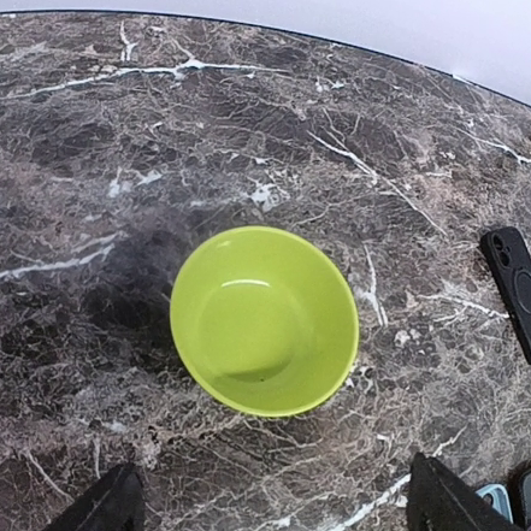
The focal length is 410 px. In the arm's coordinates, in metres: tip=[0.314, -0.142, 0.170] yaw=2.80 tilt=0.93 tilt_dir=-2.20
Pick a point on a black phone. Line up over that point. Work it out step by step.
Black phone: pixel (502, 246)
Where the gripper would land: (181, 467)
Error right in the image ≈ 0.318 m
Error up in the image ≈ 0.200 m
Image right, in the arm's axes = (cos(yaw), sin(yaw)) = (cos(2.80), sin(2.80)) = (-0.942, 0.335)
Image up, in the arm's axes = (-sin(yaw), cos(yaw)) = (-0.335, -0.942)
Move = error right × image right + error up × image up = 0.318 × (-0.942, 0.335) + 0.200 × (-0.335, -0.942) = (-0.367, -0.082) m
New position = tip + move = (0.314, -0.142) + (-0.367, -0.082) = (-0.053, -0.224) m
Distance to move = √((-0.367)² + (-0.082)²) = 0.376 m
Lined up already (within 0.02 m)? 0.376 ≥ 0.02, so no
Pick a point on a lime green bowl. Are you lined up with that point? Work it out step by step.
Lime green bowl: pixel (265, 312)
Where the gripper would land: (181, 467)
Error right in the image ≈ 0.049 m
Error up in the image ≈ 0.101 m
Image right, in the arm's axes = (cos(yaw), sin(yaw)) = (cos(2.80), sin(2.80)) = (-0.942, 0.335)
Image up, in the arm's axes = (-sin(yaw), cos(yaw)) = (-0.335, -0.942)
Move = error right × image right + error up × image up = 0.049 × (-0.942, 0.335) + 0.101 × (-0.335, -0.942) = (-0.080, -0.079) m
New position = tip + move = (0.314, -0.142) + (-0.080, -0.079) = (0.234, -0.221) m
Distance to move = √((-0.080)² + (-0.079)²) = 0.112 m
Lined up (within 0.02 m)? 0.112 ≥ 0.02, so no
